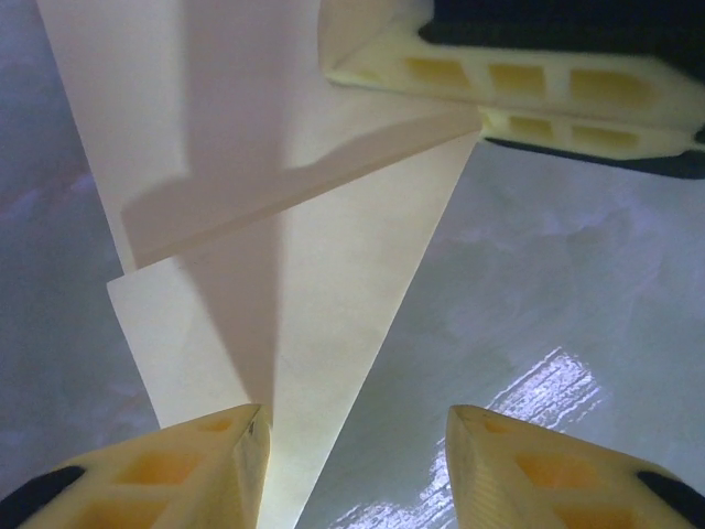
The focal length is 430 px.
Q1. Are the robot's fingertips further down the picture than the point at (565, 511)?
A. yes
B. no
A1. B. no

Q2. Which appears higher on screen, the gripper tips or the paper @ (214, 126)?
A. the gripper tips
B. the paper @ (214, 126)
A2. B. the paper @ (214, 126)

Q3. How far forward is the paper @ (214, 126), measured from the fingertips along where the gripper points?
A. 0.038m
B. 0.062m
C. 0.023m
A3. B. 0.062m

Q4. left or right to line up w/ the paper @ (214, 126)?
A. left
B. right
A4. A. left

